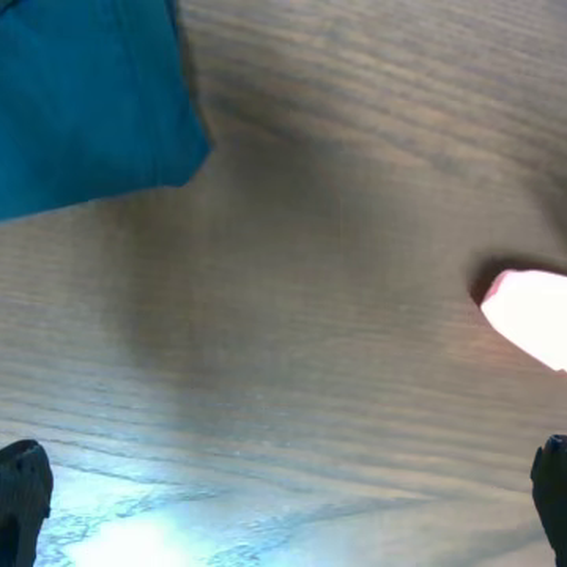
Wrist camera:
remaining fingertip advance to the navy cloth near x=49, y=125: 0.136 m.
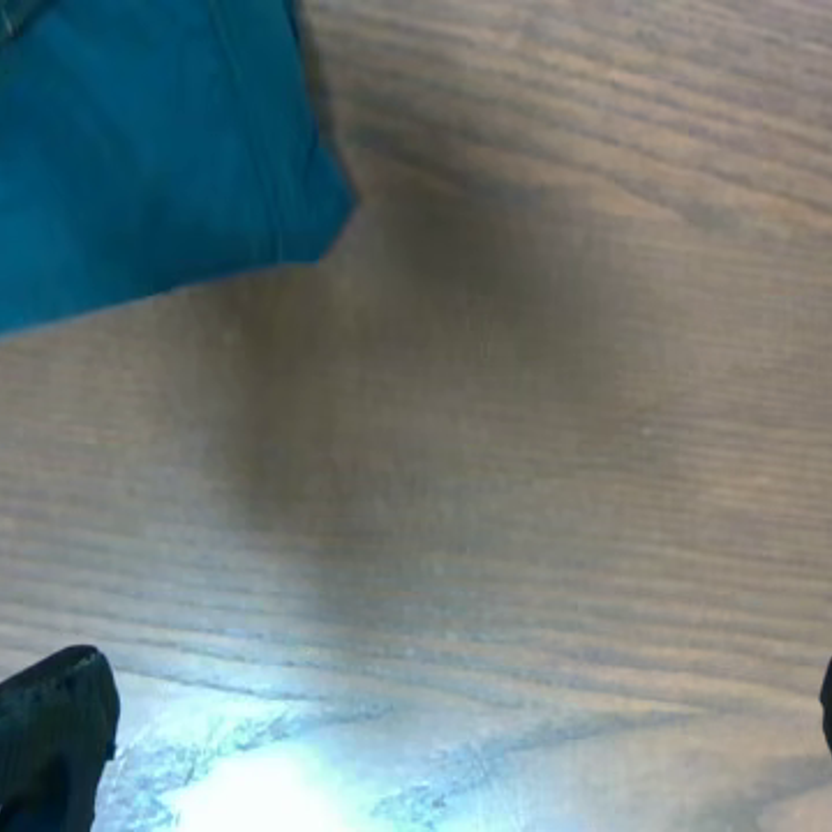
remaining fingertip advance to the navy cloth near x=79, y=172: 0.133 m.
